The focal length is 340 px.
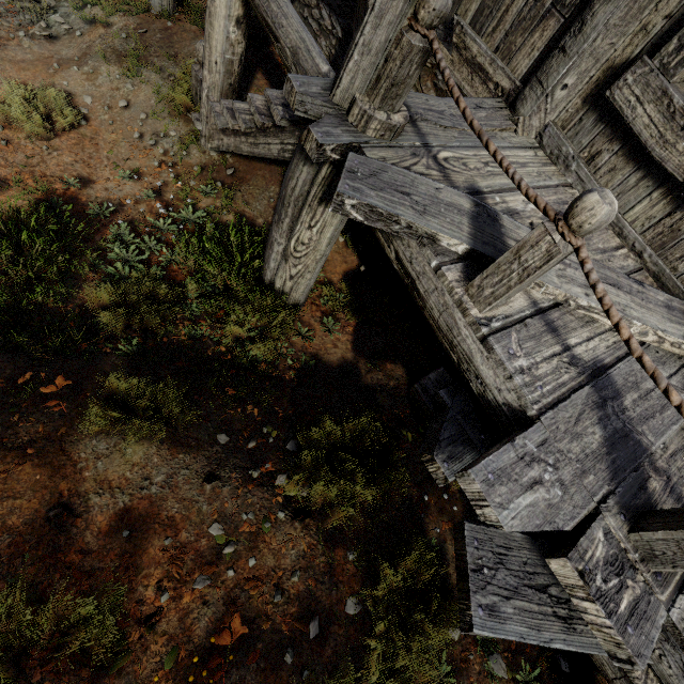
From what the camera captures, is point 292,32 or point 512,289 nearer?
point 512,289

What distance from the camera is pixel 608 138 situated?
3.14 metres

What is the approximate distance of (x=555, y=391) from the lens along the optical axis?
202 cm

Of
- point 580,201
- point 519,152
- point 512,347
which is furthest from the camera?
point 519,152

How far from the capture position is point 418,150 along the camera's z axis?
2631 millimetres

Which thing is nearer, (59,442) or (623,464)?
(623,464)

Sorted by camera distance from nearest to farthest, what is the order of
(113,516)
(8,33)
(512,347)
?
(512,347) < (113,516) < (8,33)

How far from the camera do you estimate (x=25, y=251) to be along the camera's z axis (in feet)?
10.9

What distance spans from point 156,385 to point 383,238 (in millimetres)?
2427

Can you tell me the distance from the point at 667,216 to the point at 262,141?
12.5ft

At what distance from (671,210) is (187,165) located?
215 inches

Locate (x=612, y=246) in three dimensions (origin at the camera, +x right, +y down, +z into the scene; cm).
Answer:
(246, -87, 311)

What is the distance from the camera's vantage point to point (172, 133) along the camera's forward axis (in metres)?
4.76

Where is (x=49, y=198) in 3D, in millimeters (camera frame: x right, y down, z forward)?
(-3499, -1721, 4094)

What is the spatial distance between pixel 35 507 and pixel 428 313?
281 centimetres

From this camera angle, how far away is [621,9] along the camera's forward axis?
9.05 ft

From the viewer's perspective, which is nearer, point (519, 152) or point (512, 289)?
point (512, 289)

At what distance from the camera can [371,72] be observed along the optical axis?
7.53 feet

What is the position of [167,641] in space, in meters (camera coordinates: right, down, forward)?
(-1.04, 1.79, 2.04)

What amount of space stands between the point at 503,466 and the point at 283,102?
132 inches

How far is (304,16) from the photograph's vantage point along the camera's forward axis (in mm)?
5734

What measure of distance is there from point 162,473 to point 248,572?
0.94m

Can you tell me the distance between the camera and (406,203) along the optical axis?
2180mm
